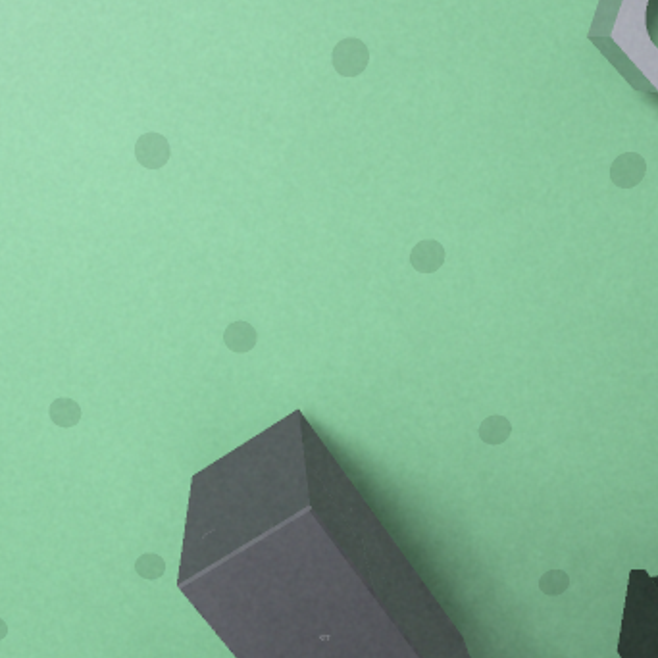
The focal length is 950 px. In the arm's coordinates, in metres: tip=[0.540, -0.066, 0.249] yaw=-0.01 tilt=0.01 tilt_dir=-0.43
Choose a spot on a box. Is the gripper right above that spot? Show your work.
Box: pixel (337, 628)
Going straight down, the gripper lands at: (219, 241)
Error right in the image: about 0.030 m
Error up in the image: about -0.081 m
Image right, in the arm's axes = (cos(yaw), sin(yaw)) = (cos(-0.01), sin(-0.01)) = (1.000, -0.010)
Image up, in the arm's axes = (-sin(yaw), cos(yaw)) = (0.010, 1.000)
Move = error right * image right + error up * image up = 0.030 * (1.000, -0.010) + (-0.081) * (0.010, 1.000) = (0.029, -0.081) m
Target = tip + move = (0.540, -0.066) + (0.029, -0.081) = (0.569, -0.147) m
Distance to move = sqrt(0.029^2 + (-0.081)^2) = 0.086 m
Lined up (within 0.02 m)? 0.086 >= 0.02, so no
